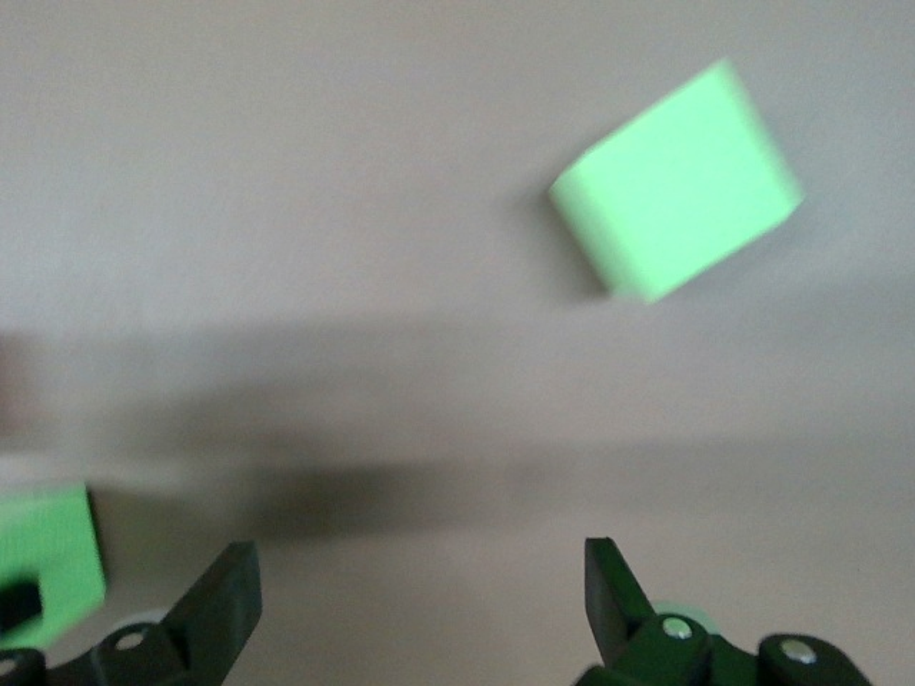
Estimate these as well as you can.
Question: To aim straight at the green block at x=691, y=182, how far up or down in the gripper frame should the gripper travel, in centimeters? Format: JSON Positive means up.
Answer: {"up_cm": 11.5}

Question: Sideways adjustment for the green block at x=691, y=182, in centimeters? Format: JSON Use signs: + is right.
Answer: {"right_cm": 9.6}

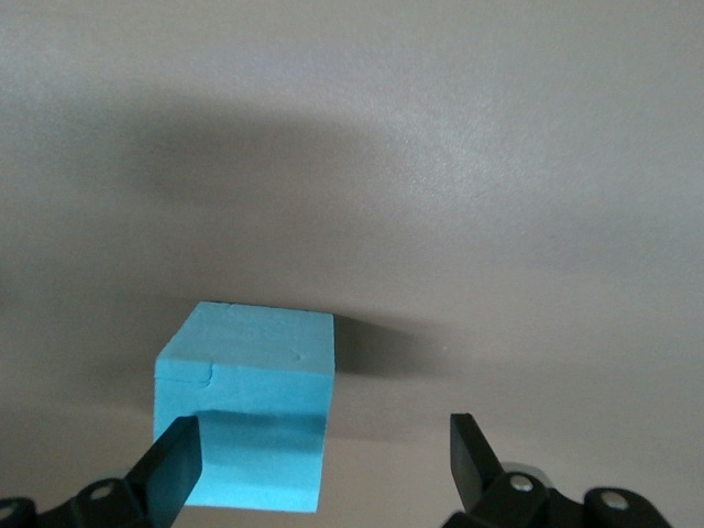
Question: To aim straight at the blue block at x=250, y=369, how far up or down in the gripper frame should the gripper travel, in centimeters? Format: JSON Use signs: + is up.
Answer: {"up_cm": 2.6}

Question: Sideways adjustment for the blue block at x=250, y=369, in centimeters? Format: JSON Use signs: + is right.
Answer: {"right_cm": -2.5}

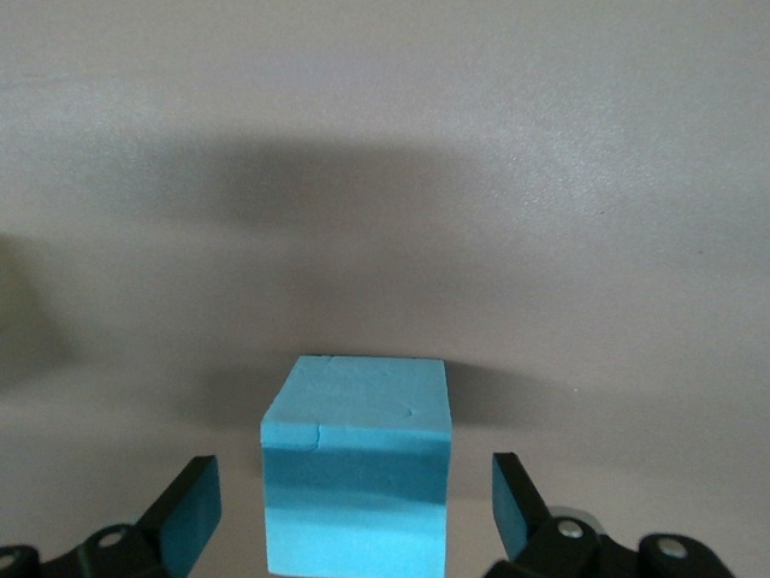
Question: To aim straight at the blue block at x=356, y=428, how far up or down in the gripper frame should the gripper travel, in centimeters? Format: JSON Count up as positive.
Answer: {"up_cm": 1.9}

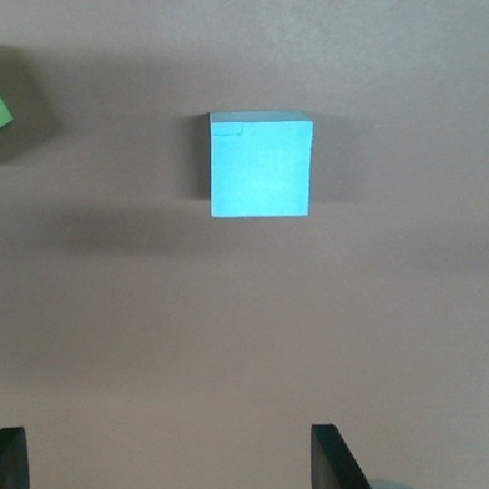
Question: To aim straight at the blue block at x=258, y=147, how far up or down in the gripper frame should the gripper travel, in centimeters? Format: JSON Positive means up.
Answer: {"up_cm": 11.0}

